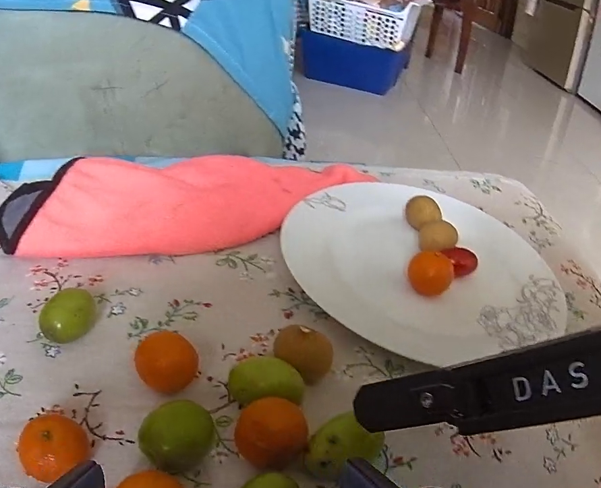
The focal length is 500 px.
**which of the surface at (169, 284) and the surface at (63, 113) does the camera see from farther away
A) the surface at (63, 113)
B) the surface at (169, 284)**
A

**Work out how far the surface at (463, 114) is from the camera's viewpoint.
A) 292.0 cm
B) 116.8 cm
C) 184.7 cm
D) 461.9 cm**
C

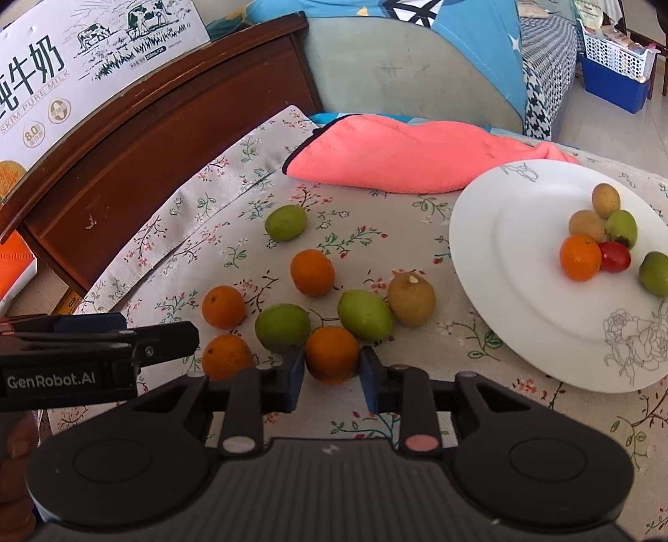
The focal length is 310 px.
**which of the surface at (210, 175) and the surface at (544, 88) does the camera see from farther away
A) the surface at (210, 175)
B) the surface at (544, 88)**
B

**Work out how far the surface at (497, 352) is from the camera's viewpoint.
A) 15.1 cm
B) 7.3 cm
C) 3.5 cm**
A

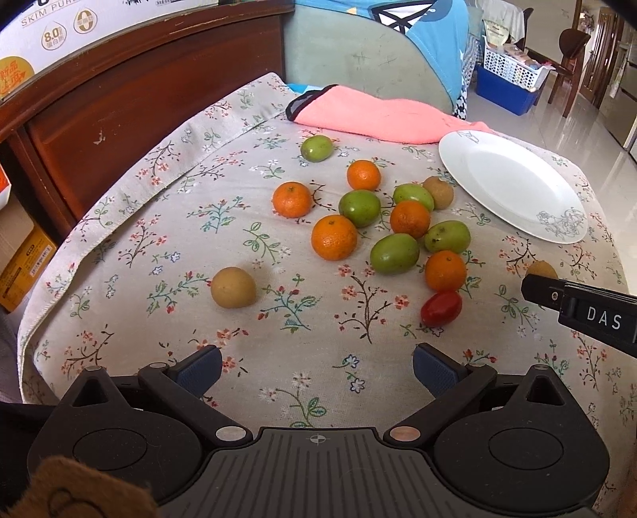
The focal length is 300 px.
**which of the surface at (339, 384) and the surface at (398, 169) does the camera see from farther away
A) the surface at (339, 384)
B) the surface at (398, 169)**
B

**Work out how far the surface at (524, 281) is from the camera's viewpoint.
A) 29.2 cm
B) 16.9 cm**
B

